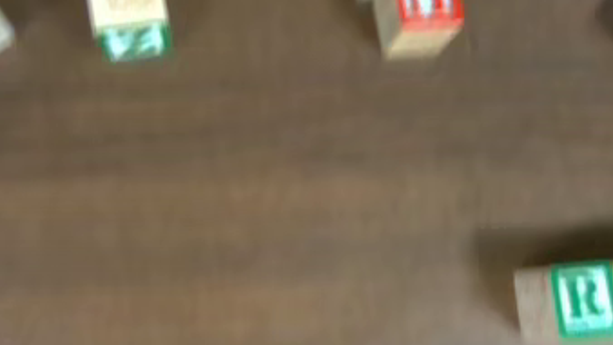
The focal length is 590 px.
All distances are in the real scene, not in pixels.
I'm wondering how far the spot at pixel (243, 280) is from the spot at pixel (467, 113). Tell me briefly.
Roughly 13.5 cm.
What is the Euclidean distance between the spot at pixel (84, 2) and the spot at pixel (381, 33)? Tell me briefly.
About 14.0 cm apart.
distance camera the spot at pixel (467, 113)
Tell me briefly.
That's 29.0 cm.
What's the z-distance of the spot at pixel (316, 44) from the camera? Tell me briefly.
That's 28.5 cm.
